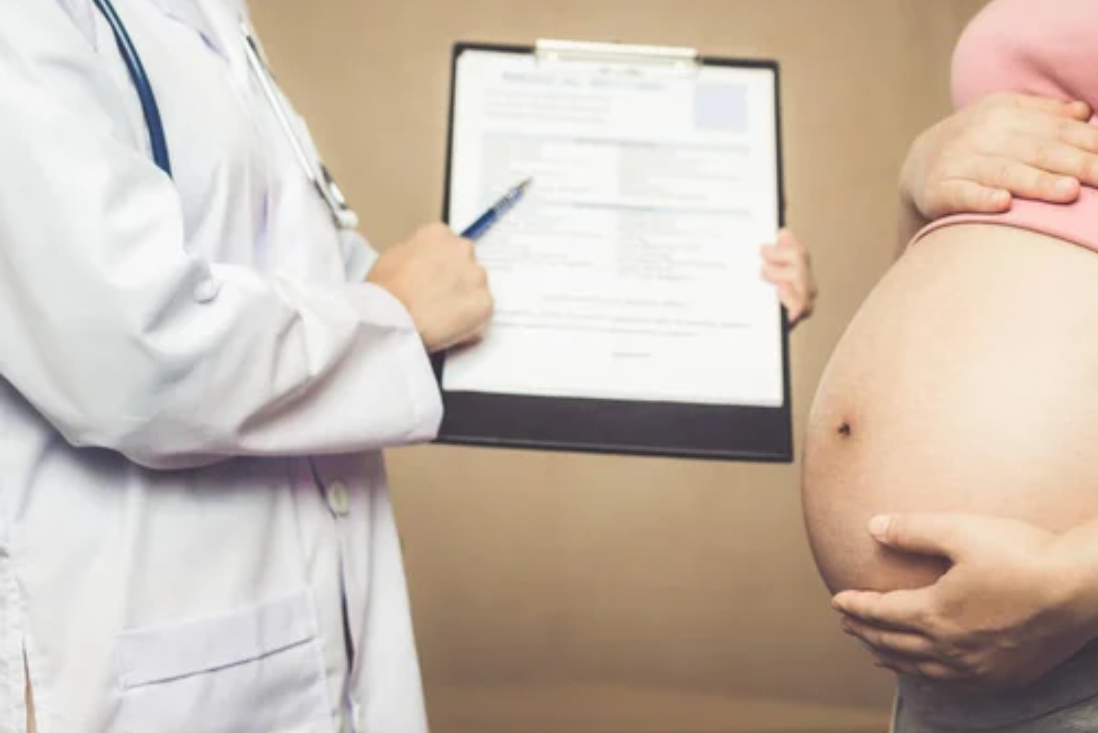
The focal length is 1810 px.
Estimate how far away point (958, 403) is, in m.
1.073
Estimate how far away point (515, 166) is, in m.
1.376
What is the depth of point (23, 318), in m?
1.021
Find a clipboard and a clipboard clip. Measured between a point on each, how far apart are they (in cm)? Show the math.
Clipboard: pixel (604, 410), depth ≈ 129.7 cm
Clipboard clip: pixel (619, 56), depth ≈ 141.6 cm
Gap in the image plane ≈ 27.2 cm
Depth gap = 141.6 - 129.7 = 11.9 cm
Straight-line distance = √(gap in the image plane² + depth gap²) = √(27.2² + 11.9²) = 29.7 cm
